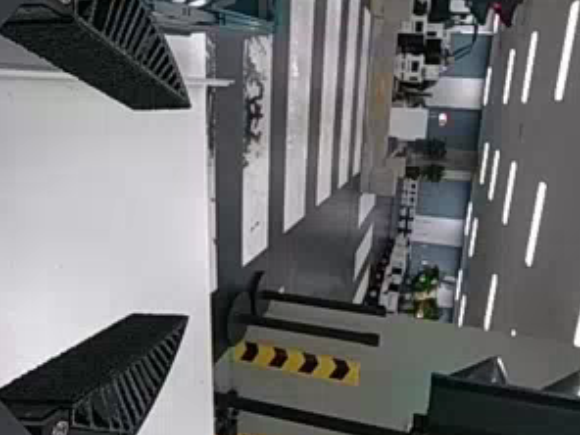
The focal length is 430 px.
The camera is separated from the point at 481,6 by 214 in.
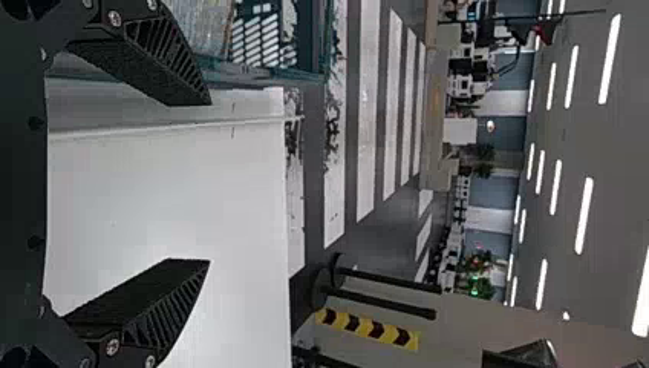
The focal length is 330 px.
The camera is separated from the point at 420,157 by 243 in.
